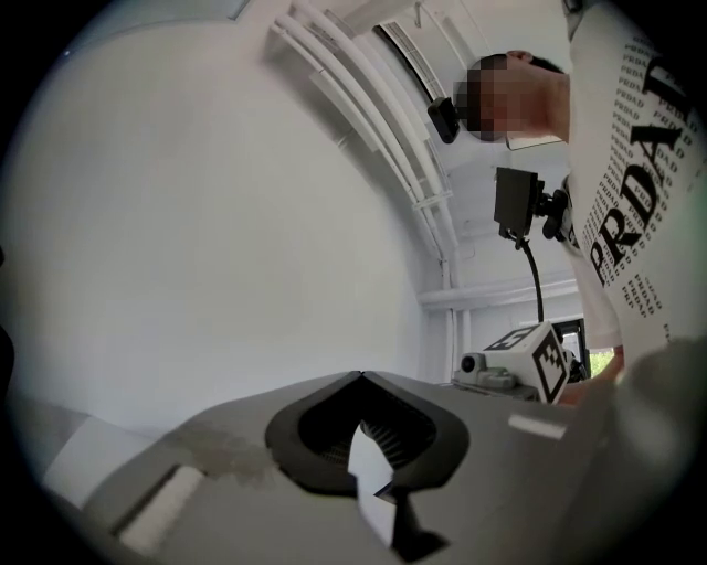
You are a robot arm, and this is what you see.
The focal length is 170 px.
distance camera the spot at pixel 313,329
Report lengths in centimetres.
Roughly 81.1 centimetres.
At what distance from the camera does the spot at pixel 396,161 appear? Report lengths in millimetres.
Roughly 1320 millimetres.
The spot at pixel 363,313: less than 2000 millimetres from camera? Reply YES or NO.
YES.
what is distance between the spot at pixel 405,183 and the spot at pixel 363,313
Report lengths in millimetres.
Roughly 1317 millimetres.
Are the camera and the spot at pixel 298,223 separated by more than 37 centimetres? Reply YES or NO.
YES.
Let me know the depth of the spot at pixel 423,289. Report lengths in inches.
Roughly 84.5 inches.
